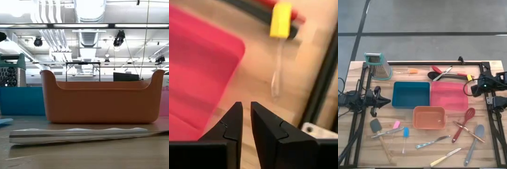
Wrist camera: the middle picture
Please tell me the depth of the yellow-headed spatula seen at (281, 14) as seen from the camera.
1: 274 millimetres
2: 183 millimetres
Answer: 1
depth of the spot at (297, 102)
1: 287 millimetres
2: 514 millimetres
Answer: 1
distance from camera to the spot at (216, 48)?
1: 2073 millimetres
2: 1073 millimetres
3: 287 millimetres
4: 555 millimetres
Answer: 3
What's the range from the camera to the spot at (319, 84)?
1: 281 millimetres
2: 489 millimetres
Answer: 1
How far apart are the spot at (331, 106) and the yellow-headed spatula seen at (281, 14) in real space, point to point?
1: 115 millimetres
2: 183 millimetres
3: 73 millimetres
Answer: 2
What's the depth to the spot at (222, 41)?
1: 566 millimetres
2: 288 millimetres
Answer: 2
